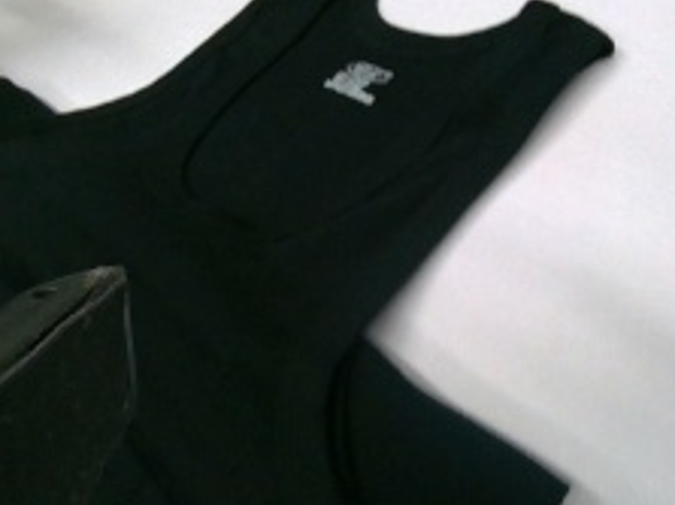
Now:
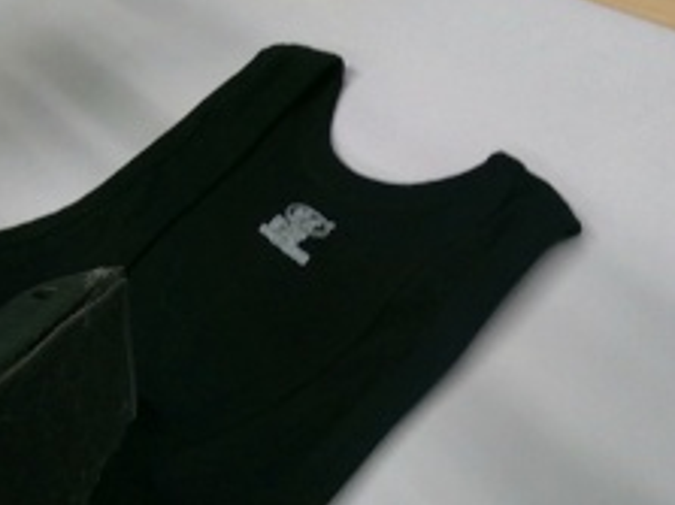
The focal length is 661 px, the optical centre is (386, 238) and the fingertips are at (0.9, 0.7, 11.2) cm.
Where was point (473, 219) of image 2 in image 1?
[516, 54]
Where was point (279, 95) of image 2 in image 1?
out of view
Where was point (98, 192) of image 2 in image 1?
[170, 74]
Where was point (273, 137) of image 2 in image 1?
[328, 15]
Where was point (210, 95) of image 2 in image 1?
out of view
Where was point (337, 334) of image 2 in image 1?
[408, 147]
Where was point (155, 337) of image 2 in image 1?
[242, 170]
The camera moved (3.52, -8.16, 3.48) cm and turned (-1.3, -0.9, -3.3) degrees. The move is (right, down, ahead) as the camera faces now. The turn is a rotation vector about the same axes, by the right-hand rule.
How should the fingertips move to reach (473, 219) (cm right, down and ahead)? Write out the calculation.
In image 1: (516, 54)
Lens distortion: small
Without the rotation = (516, 54) rotated by (1.3, 0.9, 3.3) degrees = (539, 45)
Parallax in y = 45 - 219 = -174 px
Pixels from centre = 45 - 238 = -193 px
Depth = (focal length * move down - pixels from centre * move ahead) / parallax = (661 * (-8.16) - (-193) * 3.48) / (-174) = (-5393.76 - (-671.64)) / (-174) = -4722.12 / (-174) = 27.1 cm
Right of the camera = (x - centre x) * depth / focal length = (473 - 386) * 27.1 / 661 = 3.6 cm
Down from the camera = (y - centre y) * depth / focal length = (219 - 238) * 27.1 / 661 = -0.8 cm
Offset = (right, down, depth) - fingertips = (3.6, -0.8, 27.1) - (0.9, 0.7, 11.2) = (2.7, -1.5, 15.9) cm
Between the fingers? no
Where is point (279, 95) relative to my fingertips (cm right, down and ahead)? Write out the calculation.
In image 1: out of view, so can't triangulate
Depth ~ 33.3 cm
Right of the camera = (x - centre x) * depth / focal length = (279 - 386) * 33.3 / 661 = -5.4 cm
Down from the camera = (y - centre y) * depth / focal length = (95 - 238) * 33.3 / 661 = -7.2 cm
Offset = (right, down, depth) - fingertips = (-5.4, -7.2, 33.3) - (0.9, 0.7, 11.2) = (-6.3, -7.9, 22.1) cm
Between the fingers? no
